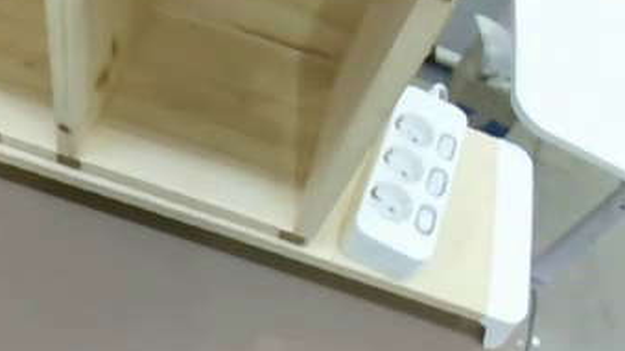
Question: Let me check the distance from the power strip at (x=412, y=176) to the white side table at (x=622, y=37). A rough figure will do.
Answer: About 631 mm apart.

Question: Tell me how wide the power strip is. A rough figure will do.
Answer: Roughly 67 mm.

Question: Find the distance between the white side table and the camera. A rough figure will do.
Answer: Maybe 868 mm.

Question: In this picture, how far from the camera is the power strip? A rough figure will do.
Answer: It's about 541 mm away.

